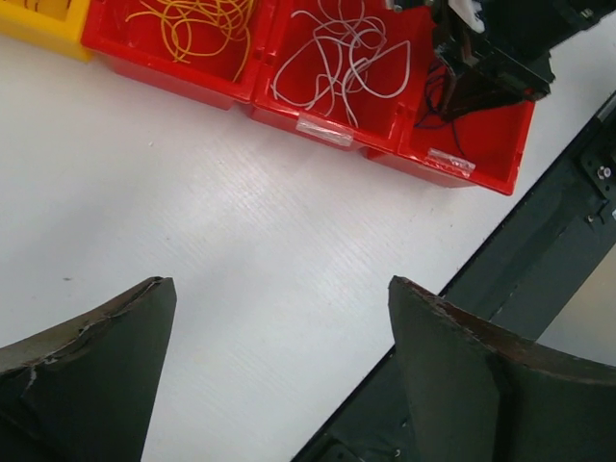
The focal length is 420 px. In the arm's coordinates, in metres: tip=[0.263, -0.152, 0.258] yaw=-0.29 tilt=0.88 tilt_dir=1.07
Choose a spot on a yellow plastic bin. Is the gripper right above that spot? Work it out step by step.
Yellow plastic bin: at (39, 21)
Going straight down, the gripper lands at: (219, 247)
Gap right in the image ≈ -0.123 m
Gap up in the image ≈ 0.152 m
Image right, in the arm's axes = (cos(yaw), sin(yaw)) = (cos(-0.29), sin(-0.29)) = (0.958, -0.286)
Image up, in the arm's axes = (-sin(yaw), cos(yaw)) = (0.286, 0.958)
Move = gap right * image right + gap up * image up = -0.123 * (0.958, -0.286) + 0.152 * (0.286, 0.958) = (-0.074, 0.181) m
Target = tip + move = (0.263, -0.152) + (-0.074, 0.181) = (0.189, 0.029) m
Distance to move = sqrt((-0.074)^2 + 0.181^2) = 0.196 m
Lined up (within 0.02 m)? 0.196 >= 0.02, so no
